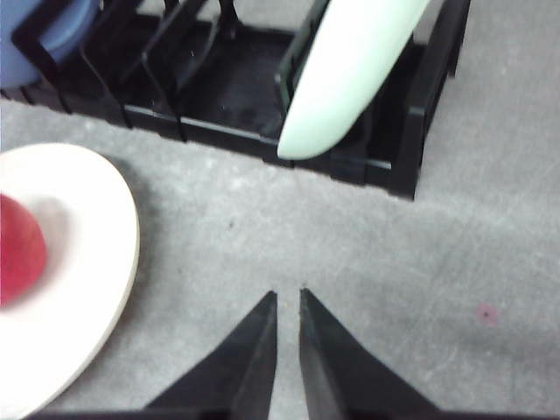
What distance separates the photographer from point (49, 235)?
0.943 feet

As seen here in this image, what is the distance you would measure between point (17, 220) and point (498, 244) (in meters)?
0.281

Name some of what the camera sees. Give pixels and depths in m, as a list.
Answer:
- fruit (17, 248): 0.237 m

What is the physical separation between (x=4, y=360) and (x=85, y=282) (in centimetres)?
6.6

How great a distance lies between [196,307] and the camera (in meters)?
0.239

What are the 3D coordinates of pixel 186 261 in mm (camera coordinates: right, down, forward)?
(-65, 34, 256)

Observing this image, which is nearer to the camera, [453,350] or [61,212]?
[453,350]

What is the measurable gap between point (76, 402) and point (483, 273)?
239mm

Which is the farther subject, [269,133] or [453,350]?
[269,133]

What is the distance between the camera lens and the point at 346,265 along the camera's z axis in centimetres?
23.3

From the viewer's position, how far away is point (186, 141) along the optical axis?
0.997 ft

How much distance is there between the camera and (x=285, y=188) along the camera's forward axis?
0.267 m

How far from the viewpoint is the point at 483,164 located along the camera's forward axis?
9.71 inches

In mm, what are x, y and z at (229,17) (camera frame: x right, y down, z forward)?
(-46, -152, 314)

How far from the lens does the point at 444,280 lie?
21.8 cm

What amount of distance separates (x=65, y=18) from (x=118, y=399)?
0.982ft

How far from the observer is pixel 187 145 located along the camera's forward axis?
30.3 centimetres

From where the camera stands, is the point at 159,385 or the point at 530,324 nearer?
the point at 530,324
